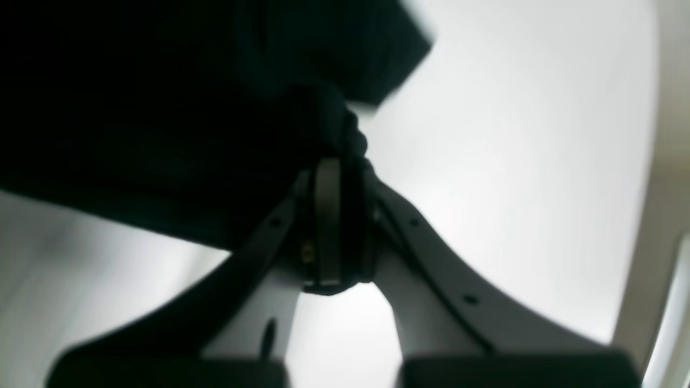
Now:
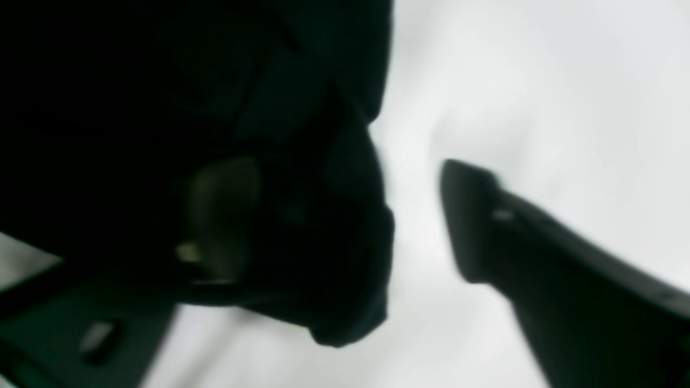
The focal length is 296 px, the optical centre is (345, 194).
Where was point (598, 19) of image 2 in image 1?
[435, 121]
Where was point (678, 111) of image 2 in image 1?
[484, 180]
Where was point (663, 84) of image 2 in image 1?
[475, 163]
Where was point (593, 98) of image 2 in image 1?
[431, 171]
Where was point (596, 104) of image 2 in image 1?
[433, 175]
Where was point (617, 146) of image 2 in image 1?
[445, 202]
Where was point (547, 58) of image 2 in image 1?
[402, 144]
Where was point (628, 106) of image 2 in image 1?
[453, 177]
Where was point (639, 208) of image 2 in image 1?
[459, 243]
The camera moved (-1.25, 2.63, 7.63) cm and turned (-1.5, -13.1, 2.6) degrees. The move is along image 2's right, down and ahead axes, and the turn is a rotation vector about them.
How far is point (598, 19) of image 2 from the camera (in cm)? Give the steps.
Same point in image 1: (435, 121)
Lens distortion: small
Without the rotation = (435, 121) rotated by (1.5, 13.1, -2.6) degrees = (513, 99)
Shift in x = 513 - 598 = -85 px
Pixels from centre = 513 - 345 = 168 px
Depth = (focal length × move right - pixels from centre × move ahead) / shift = (296 × (-1.25) - 168 × 7.63) / (-85) = (-370 - 1281.84) / (-85) = -1651.84 / (-85) = 19.4 cm
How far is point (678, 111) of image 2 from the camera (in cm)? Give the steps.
Same point in image 1: (484, 180)
Lens distortion: too large to triangulate
Depth ≈ 19.9 cm
